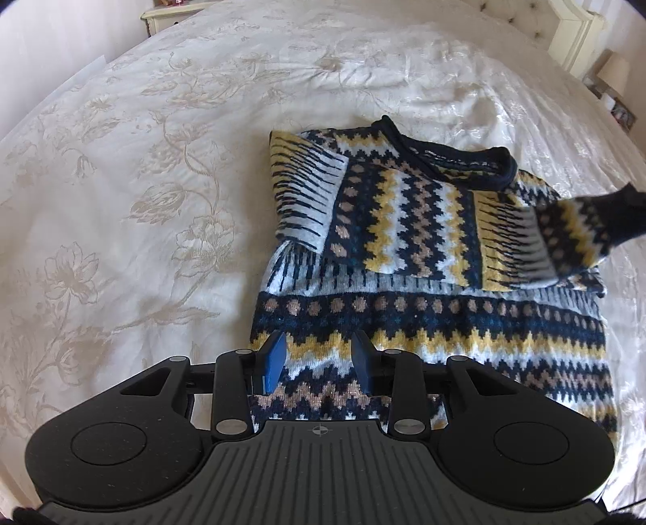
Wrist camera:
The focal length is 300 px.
Q: Say which is more distant from the camera: pixel <265, 108> or pixel <442, 335>.
A: pixel <265, 108>
Q: How much farther than pixel <565, 301> is pixel <540, 144> from the camera, in centimetres?
A: about 15.7 centimeters
Q: how far past pixel <227, 403> is pixel <535, 217>, depth-wise
Answer in centimetres.
A: about 21.2 centimeters
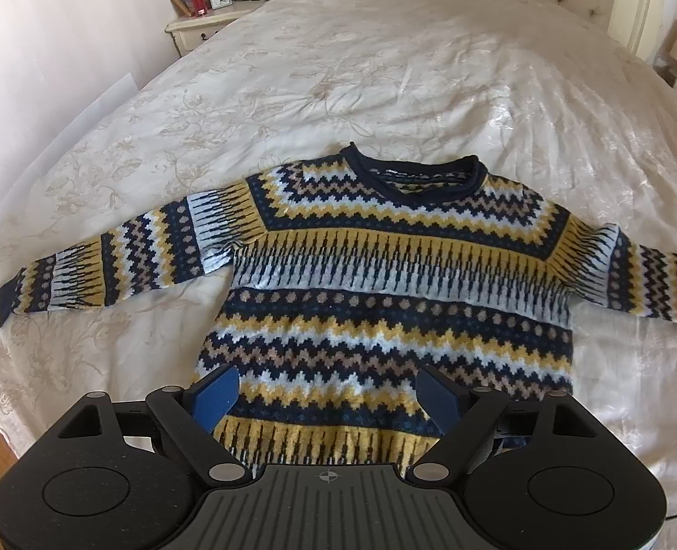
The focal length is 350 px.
Q: Say which is more distant from the camera: pixel <346, 120> or pixel <320, 25>.
A: pixel <320, 25>
Q: How much farther than pixel <496, 249> is pixel <170, 21> from the camera, in centimetres?
A: about 89.5 centimeters
Q: how far past pixel <423, 382> is pixel <34, 305>, depth-wise
Answer in centimetres.
A: about 19.3 centimeters
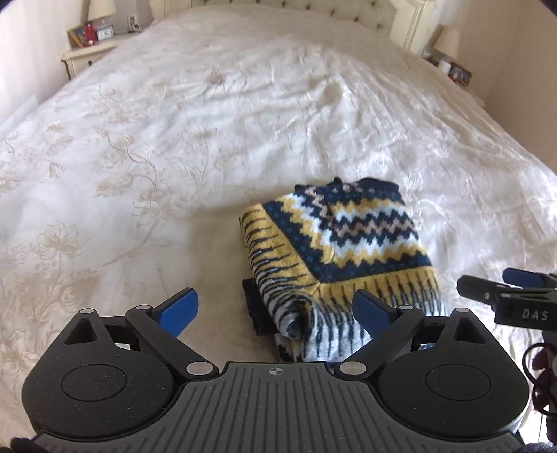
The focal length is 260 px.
Q: Say which is more distant from the camera: pixel <487, 274> or pixel <119, 251>.
A: pixel <487, 274>
Q: How much farther than pixel <163, 244> is pixel <310, 90> from the camera, in centimetres?
A: about 28.3 centimeters
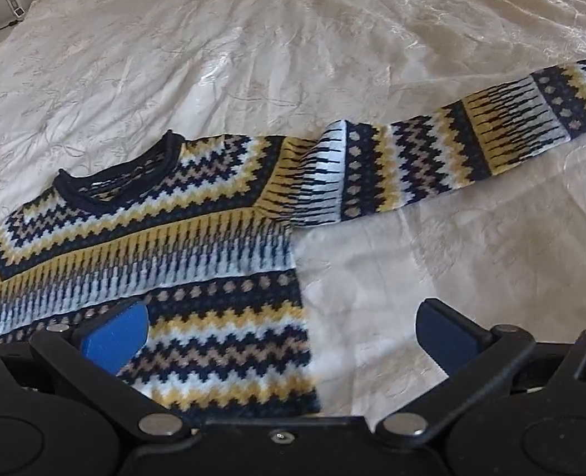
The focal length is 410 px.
Q: Say which is more distant from the camera: pixel <382, 385> or pixel <17, 40>.
A: pixel <17, 40>
Q: How much farther than pixel <531, 47> is pixel <5, 119> from the camera, in centimetres?
A: about 24.4 centimeters
